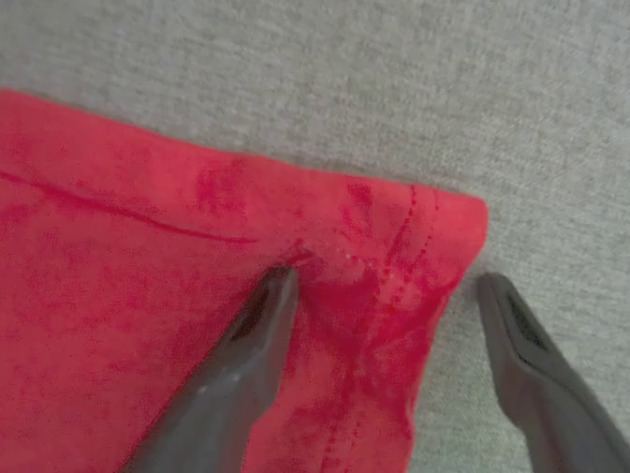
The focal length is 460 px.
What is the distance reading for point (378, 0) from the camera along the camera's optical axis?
0.307ft

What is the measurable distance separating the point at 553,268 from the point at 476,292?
0.064 ft

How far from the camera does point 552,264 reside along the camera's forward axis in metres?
0.102

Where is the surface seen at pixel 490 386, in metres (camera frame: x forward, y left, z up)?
(0.104, -0.041, -0.035)

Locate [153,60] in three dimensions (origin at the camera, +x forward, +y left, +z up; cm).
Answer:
(9.2, 3.1, 3.4)

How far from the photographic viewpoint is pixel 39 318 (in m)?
0.093

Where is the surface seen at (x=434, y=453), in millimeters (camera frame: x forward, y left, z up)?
(105, -28, -51)

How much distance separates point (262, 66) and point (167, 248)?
0.040m

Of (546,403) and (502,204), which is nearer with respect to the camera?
(546,403)

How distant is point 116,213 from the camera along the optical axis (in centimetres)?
9.1

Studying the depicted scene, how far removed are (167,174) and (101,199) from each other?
13 millimetres

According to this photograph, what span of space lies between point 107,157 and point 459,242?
0.069 meters

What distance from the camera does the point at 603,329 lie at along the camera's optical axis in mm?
104

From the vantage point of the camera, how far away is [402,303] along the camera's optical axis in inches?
3.74

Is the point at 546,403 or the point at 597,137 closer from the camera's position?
the point at 546,403

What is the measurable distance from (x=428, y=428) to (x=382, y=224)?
5.0cm

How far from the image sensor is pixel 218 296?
0.096 m

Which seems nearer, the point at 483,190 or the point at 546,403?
the point at 546,403

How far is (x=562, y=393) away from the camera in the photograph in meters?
0.069

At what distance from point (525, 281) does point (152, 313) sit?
8.1cm

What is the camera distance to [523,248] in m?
0.101
